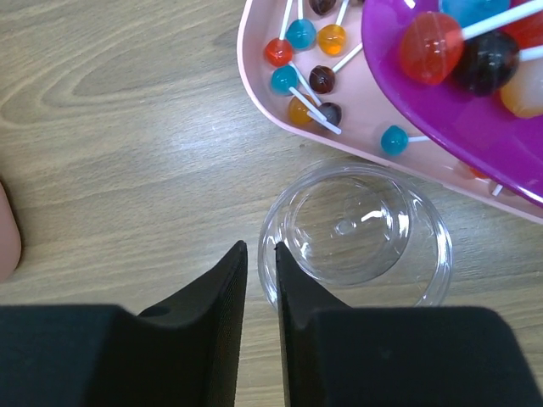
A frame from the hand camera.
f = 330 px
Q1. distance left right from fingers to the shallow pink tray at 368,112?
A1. I'd say 2.3 inches right.

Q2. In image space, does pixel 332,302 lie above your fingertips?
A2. No.

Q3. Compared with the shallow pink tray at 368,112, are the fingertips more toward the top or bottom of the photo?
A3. The fingertips are nearer the bottom of the photo than the shallow pink tray at 368,112.

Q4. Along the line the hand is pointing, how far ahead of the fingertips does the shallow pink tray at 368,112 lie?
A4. 3.0 inches more.

